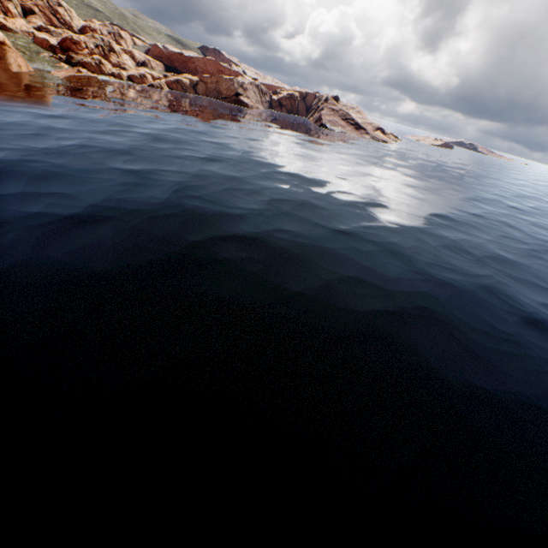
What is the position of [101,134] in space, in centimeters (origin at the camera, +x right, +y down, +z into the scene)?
(-2012, -1633, 3195)

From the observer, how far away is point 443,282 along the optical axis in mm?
19672

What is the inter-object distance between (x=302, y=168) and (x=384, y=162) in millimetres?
31958

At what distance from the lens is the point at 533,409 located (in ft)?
38.8

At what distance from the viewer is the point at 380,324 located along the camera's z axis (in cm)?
1438

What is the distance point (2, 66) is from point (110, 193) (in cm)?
6193

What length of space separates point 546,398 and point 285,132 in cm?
6902

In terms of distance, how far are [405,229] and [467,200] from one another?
93.1 ft

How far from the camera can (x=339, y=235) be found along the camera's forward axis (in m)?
22.6

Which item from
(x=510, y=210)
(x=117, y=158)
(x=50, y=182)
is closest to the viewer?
(x=50, y=182)

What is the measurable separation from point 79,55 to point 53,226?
306ft

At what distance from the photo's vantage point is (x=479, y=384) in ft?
40.5

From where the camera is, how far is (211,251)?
1658 cm

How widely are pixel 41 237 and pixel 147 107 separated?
170ft

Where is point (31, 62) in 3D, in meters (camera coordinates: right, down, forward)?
(-58.36, -50.95, 65.88)

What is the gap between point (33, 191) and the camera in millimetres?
17859

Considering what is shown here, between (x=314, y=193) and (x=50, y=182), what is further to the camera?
(x=314, y=193)

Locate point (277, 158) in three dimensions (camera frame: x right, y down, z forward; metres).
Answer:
(0.58, -17.35, 41.28)

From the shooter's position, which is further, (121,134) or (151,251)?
(121,134)

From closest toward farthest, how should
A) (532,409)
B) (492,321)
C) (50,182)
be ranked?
1. (532,409)
2. (492,321)
3. (50,182)

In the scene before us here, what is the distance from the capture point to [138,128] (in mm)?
37719

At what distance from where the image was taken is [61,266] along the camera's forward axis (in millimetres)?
12734

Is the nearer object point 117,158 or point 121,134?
point 117,158
